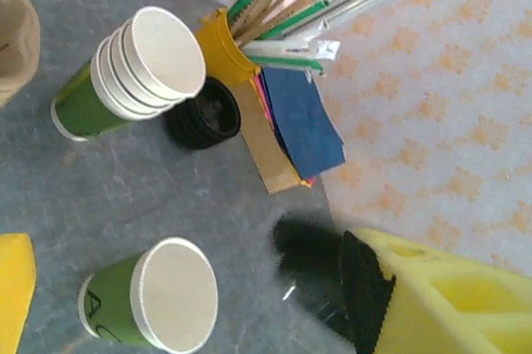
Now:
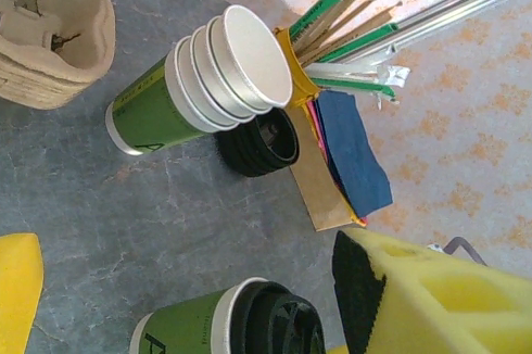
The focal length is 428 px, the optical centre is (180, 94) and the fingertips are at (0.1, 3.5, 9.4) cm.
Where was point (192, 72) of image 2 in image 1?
[110, 71]
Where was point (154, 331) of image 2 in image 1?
[94, 289]
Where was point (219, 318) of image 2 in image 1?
[137, 275]
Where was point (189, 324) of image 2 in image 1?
[117, 282]
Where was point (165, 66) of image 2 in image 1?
[91, 66]
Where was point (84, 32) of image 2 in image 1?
[11, 42]
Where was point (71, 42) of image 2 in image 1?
[1, 52]
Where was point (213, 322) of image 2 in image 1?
[132, 278]
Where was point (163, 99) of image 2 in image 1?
[92, 94]
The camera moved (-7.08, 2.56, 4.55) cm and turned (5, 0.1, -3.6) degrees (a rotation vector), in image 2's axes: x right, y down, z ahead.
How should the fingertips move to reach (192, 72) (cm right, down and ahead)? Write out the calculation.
Same point in image 1: (110, 71)
Lens distortion: small
Corrected for the turn = (110, 71) rotated by (-5, -0.1, 3.6) degrees = (110, 104)
Shift in x = 110 − 192 = -82 px
Pixels from centre = 110 − 180 = -70 px
Depth = (focal length × move right − pixels from centre × move ahead) ÷ shift = (428 × (-7.08) − (-70) × 4.55) ÷ (-82) = (-3030.24 − (-318.5)) ÷ (-82) = -2711.74 ÷ (-82) = 33.1 cm
Right of the camera = (x − centre x) × depth ÷ focal length = (192 − 180) × 33.1 ÷ 428 = 0.9 cm
Down from the camera = (y − centre y) × depth ÷ focal length = (72 − 94) × 33.1 ÷ 428 = -1.7 cm
Offset = (right, down, depth) − fingertips = (0.9, -1.7, 33.1) − (0.1, 3.5, 9.4) = (0.8, -5.2, 23.7) cm
Between the fingers? no
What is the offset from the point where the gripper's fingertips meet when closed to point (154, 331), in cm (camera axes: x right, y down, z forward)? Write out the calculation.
Same point in image 1: (94, 289)
Lens distortion: small
Corrected for the turn = (94, 289) rotated by (-5, -0.1, 3.6) degrees = (76, 330)
Shift in x = 76 − 154 = -78 px
Pixels from centre = 76 − 180 = -104 px
Depth = (focal length × move right − pixels from centre × move ahead) ÷ shift = (428 × (-7.08) − (-104) × 4.55) ÷ (-78) = (-3030.24 − (-473.2)) ÷ (-78) = -2557.04 ÷ (-78) = 32.8 cm
Right of the camera = (x − centre x) × depth ÷ focal length = (154 − 180) × 32.8 ÷ 428 = -2.0 cm
Down from the camera = (y − centre y) × depth ÷ focal length = (331 − 94) × 32.8 ÷ 428 = 18.2 cm
Offset = (right, down, depth) − fingertips = (-2.0, 18.2, 32.8) − (0.1, 3.5, 9.4) = (-2.1, 14.7, 23.4) cm
Between the fingers? no
